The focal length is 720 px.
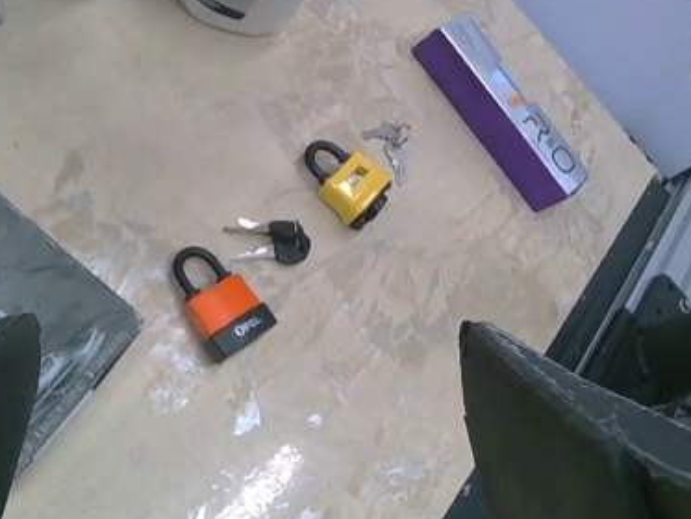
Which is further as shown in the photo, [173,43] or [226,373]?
[173,43]

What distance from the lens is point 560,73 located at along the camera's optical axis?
30.83 inches

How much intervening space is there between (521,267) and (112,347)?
0.39 metres

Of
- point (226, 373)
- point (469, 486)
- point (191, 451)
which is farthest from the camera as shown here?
point (469, 486)

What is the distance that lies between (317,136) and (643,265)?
363 millimetres

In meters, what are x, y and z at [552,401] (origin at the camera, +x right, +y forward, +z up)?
(0.028, 0.103, -0.019)

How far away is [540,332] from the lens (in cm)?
61.1

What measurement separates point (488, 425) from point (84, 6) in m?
0.46

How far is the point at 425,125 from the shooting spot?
63.2 cm

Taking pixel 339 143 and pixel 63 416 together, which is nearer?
pixel 63 416

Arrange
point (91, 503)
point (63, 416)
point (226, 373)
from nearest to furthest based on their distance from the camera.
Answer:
point (63, 416) < point (91, 503) < point (226, 373)

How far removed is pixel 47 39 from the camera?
0.46 m

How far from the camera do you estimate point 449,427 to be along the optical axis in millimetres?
523

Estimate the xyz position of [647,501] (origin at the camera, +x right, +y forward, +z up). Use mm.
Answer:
(31, 78, -25)

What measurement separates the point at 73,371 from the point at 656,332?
0.50 metres

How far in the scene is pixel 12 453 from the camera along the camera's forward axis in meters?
0.13

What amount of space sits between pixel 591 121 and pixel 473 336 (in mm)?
697

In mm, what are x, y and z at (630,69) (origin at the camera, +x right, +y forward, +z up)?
(313, 809, 210)

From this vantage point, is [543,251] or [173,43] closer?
[173,43]

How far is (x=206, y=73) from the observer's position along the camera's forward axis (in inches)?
20.59

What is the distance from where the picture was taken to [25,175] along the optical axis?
1.379 feet

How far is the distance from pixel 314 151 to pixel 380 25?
0.609 ft

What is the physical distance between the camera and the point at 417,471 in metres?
0.50
